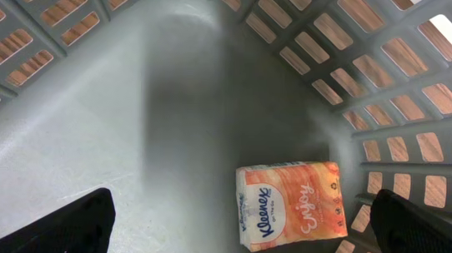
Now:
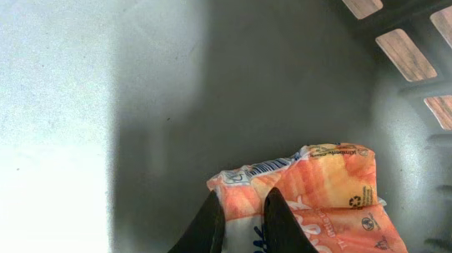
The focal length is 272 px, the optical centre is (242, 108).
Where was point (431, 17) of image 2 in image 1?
[330, 75]
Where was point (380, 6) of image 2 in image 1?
[308, 69]
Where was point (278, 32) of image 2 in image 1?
[259, 84]
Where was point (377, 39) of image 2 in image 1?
[311, 85]
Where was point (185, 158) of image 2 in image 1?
[216, 152]
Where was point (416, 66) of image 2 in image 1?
[332, 97]
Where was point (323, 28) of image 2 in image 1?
[283, 80]
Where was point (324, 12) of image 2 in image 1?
[283, 72]
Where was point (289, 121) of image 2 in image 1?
[269, 131]
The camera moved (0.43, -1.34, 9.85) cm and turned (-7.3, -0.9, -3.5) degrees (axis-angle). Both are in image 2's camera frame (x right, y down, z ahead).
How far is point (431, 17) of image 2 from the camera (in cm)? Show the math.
Same point in image 1: (330, 75)
Lens distortion: small
With the camera's turn undone = (330, 75) rotated by (7.3, 0.9, 3.5) degrees = (340, 45)
Shift in x = 340 − 431 = -91 px
Pixels from centre = 340 − 242 = 98 px
Depth = (focal length × move right − pixels from centre × move ahead) / shift = (272 × 0.43 − 98 × 9.85) / (-91) = (116.96 − 965.3) / (-91) = -848.34 / (-91) = 9.3 cm
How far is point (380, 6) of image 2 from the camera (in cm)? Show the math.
Same point in image 1: (308, 69)
Lens distortion: small
With the camera's turn undone = (308, 69) rotated by (7.3, 0.9, 3.5) degrees = (318, 37)
Shift in x = 318 − 380 = -62 px
Pixels from centre = 318 − 242 = 76 px
Depth = (focal length × move right − pixels from centre × move ahead) / shift = (272 × 0.43 − 76 × 9.85) / (-62) = (116.96 − 748.6) / (-62) = -631.64 / (-62) = 10.2 cm
